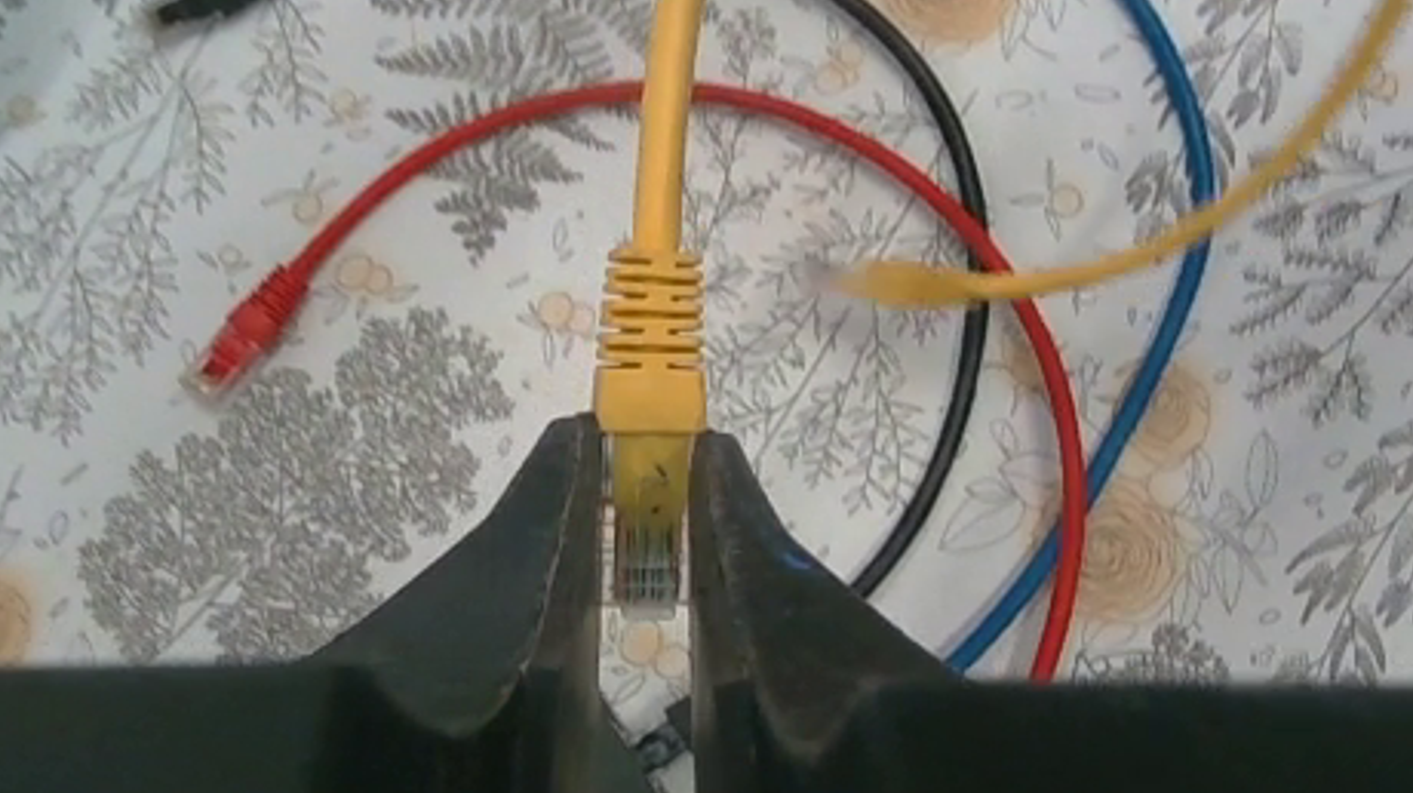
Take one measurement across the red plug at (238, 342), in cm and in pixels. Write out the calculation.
Actual size: about 4.4 cm
Endpoints: (194, 387), (301, 280)
Size in pixels = sqrt((301 - 194)^2 + (387 - 280)^2) = 151 px
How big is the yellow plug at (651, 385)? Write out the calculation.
Actual size: about 4.4 cm
Endpoints: (651, 253), (651, 613)
Size in pixels = 613 - 253 = 360 px
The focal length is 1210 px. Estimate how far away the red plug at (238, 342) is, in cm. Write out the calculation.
Distance from the camera = focal length * actual size / size in pixels = 1210 * 4.4 / 151 = 35.3 cm
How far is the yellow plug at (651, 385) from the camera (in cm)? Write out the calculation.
Distance from the camera = focal length * actual size / size in pixels = 1210 * 4.4 / 360 = 14.8 cm
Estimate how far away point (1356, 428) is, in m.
0.331
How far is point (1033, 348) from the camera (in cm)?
32.7
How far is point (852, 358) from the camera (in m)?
0.340
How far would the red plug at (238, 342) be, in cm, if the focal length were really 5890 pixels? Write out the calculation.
Distance from the camera = focal length * actual size / size in pixels = 5890 * 4.4 / 151 = 171.6 cm
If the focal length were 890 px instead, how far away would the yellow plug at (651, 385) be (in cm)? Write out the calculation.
Distance from the camera = focal length * actual size / size in pixels = 890 * 4.4 / 360 = 10.9 cm
